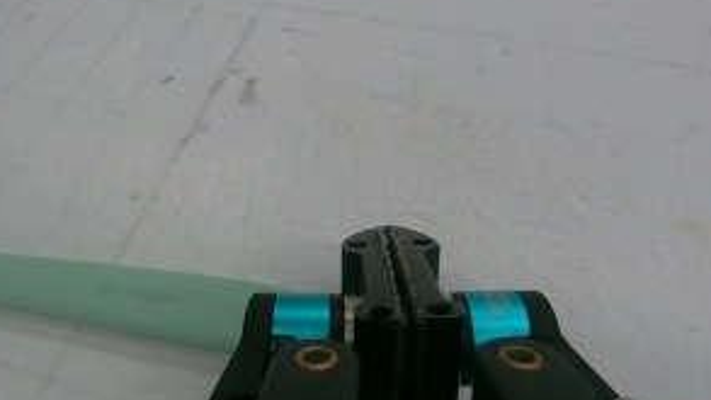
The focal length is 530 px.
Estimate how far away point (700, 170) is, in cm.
12.8
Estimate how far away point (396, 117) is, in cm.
14.1
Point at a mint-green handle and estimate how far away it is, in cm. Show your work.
Pixel: (59, 289)
Edge pixels: (70, 320), (78, 262)
Size in the image = sqrt((78 - 70)^2 + (320 - 262)^2) = 59 px
Actual size: about 1.4 cm
Depth = focal length * actual size / size in the image = 530 * 1.4 / 59 = 12.6 cm
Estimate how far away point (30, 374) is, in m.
0.108
